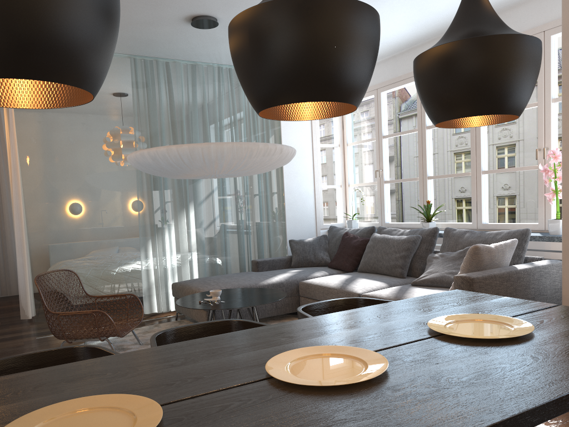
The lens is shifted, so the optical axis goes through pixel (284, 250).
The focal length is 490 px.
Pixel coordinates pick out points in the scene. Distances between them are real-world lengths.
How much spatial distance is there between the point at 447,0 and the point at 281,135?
2.46 meters

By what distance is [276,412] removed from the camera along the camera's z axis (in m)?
1.15

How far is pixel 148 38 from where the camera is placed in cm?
462

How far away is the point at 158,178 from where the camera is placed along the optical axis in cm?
528

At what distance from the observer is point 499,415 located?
3.51 ft

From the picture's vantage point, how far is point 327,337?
69.3 inches

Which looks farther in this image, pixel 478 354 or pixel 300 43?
pixel 478 354

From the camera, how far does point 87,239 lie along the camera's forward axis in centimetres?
495

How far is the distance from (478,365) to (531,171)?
6289 centimetres

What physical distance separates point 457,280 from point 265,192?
321cm

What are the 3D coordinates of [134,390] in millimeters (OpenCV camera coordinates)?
(-409, 381, 1341)

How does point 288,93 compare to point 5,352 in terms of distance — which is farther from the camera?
point 5,352

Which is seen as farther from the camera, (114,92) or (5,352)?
(114,92)

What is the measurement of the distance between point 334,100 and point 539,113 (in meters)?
3.64

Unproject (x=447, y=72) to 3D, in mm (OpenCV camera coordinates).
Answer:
(516, -565, 1561)

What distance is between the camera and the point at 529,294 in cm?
336

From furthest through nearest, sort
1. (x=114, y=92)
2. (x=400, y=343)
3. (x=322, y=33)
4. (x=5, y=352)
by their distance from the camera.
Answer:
(x=114, y=92)
(x=5, y=352)
(x=400, y=343)
(x=322, y=33)

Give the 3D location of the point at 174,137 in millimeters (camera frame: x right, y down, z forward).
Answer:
(-1194, -1227, 5346)

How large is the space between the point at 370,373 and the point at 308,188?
5.04 meters

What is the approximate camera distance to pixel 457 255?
4032 mm

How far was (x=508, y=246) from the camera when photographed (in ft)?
11.2

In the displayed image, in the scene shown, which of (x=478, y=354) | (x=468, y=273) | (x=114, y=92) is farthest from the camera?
(x=114, y=92)

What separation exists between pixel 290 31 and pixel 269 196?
15.8ft
